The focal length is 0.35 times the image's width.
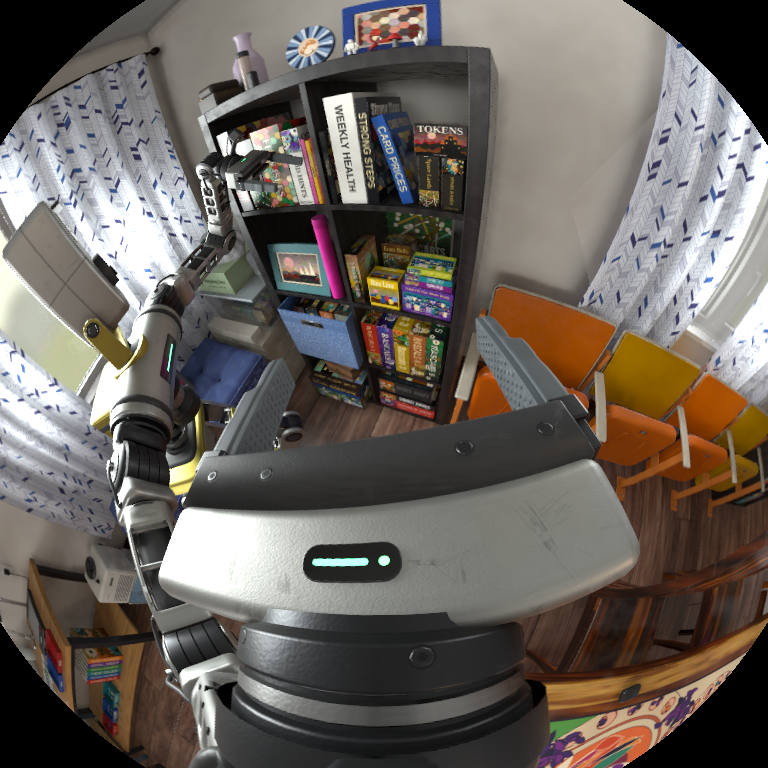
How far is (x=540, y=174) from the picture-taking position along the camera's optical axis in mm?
586

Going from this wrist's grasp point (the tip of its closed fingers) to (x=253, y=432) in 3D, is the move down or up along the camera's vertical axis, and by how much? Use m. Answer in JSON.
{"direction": "down", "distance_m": 0.039}

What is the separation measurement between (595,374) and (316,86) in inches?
51.64

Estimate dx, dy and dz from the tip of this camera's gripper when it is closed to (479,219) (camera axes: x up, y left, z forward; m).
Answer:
(0.333, -0.207, 0.332)

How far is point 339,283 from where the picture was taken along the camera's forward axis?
0.85 meters

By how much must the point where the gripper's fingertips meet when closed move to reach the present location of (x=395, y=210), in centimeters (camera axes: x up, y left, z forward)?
(38.5, -2.9, 39.2)

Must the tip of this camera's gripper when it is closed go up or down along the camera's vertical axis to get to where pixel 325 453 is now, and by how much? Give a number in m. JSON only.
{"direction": "down", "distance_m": 0.036}

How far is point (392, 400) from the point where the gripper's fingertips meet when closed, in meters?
1.26

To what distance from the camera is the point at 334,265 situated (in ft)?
2.59

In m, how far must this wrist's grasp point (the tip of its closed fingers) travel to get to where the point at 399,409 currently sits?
1.31

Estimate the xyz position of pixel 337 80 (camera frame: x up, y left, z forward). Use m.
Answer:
(0.735, 0.113, 0.354)

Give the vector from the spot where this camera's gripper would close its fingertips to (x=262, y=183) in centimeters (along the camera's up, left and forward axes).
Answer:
(38.2, 24.0, 25.0)

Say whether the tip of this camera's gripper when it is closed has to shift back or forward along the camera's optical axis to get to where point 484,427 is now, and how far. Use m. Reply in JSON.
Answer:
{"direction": "back", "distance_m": 0.090}

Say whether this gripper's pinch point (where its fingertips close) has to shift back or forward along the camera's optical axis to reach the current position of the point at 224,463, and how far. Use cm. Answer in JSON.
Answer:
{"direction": "back", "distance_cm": 8.1}

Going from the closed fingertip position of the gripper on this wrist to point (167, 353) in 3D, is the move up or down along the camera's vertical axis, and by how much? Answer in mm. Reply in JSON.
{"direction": "up", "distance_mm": 41}

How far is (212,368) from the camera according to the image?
1.19 m

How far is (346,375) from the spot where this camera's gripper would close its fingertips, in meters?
1.19

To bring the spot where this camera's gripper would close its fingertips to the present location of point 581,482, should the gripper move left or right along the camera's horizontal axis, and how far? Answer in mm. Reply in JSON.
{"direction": "right", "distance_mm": 42}

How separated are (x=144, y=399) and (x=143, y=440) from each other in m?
0.07

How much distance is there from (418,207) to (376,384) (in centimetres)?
96.8
